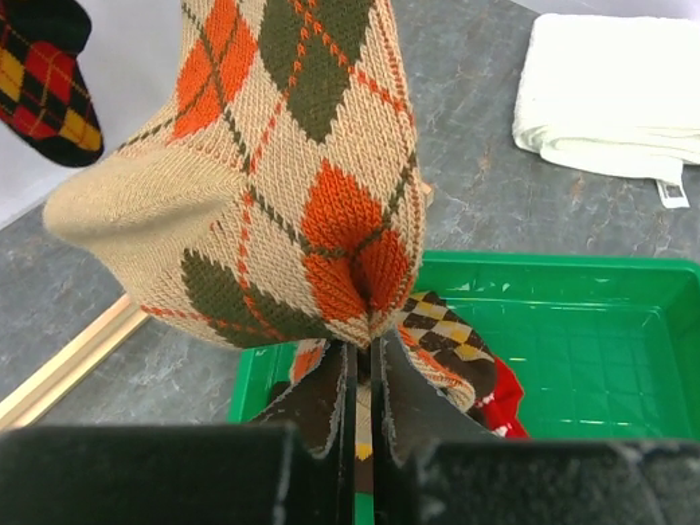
- What is the distance between the camera and the white folded cloth at [628, 85]?
- 56.3cm
- What is the distance between the camera and pixel [539, 47]?
- 62.6cm
- What is the distance between the camera and pixel [531, 125]?
- 55.8cm
- What is the distance between the camera and pixel [581, 340]?
- 45.1cm
